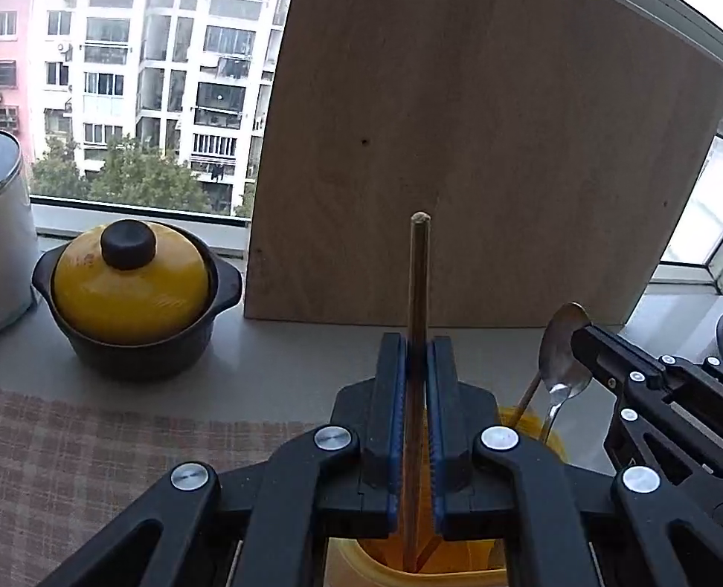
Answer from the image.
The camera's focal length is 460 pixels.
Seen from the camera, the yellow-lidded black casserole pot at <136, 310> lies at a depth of 33.6cm.
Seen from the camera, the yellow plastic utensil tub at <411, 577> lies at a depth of 18.8cm.
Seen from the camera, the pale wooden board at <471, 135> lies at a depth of 40.3cm.
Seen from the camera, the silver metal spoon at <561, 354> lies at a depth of 22.3cm.
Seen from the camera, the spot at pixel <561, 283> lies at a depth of 54.3cm.
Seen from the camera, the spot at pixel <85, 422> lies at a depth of 33.5cm.
